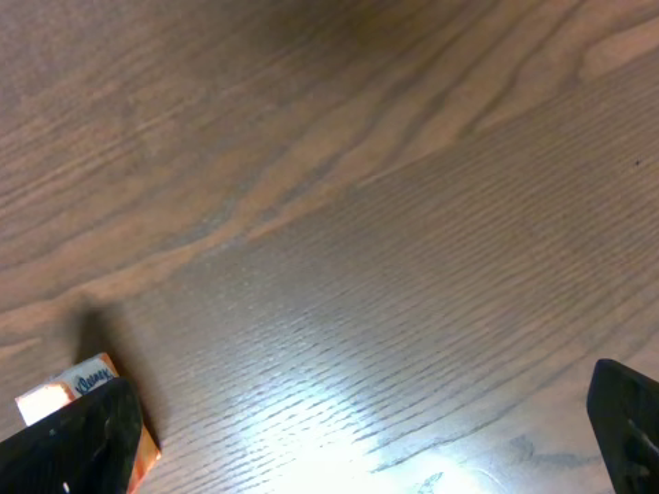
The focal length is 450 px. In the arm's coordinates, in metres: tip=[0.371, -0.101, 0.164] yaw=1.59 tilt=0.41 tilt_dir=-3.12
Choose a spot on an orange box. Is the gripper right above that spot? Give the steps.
Orange box: at (41, 402)
Where the gripper would land: (353, 298)
Error right in the image ≈ -0.160 m
Error up in the image ≈ -0.051 m
Image right, in the arm's axes = (cos(yaw), sin(yaw)) = (cos(1.59), sin(1.59)) = (-0.019, 1.000)
Image up, in the arm's axes = (-sin(yaw), cos(yaw)) = (-1.000, -0.019)
Move = error right × image right + error up × image up = -0.160 × (-0.019, 1.000) + (-0.051) × (-1.000, -0.019) = (0.054, -0.159) m
New position = tip + move = (0.371, -0.101) + (0.054, -0.159) = (0.425, -0.260) m
Length of the move = √(0.054² + (-0.159)²) = 0.168 m
Lined up (within 0.02 m)? 0.168 ≥ 0.02, so no
